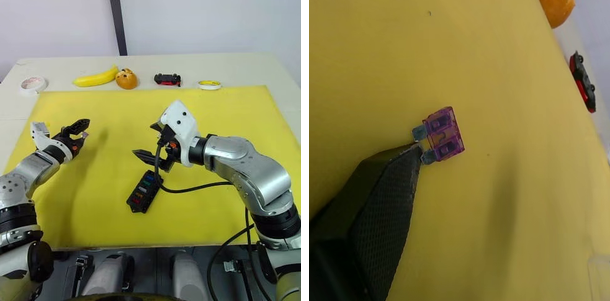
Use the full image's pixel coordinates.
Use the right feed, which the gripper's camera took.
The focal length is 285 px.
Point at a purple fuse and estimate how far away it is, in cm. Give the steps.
Location: (442, 134)
Edges: (430, 114), (446, 159)
Apparent span = sqrt((446 - 430)**2 + (159 - 114)**2) = 48 px
Physical span ~ 1.7 cm
Distance = focal length * physical span / apparent span = 285 * 1.7 / 48 = 10.1 cm
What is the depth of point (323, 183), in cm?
6.8
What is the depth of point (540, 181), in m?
0.191
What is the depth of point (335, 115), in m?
0.076
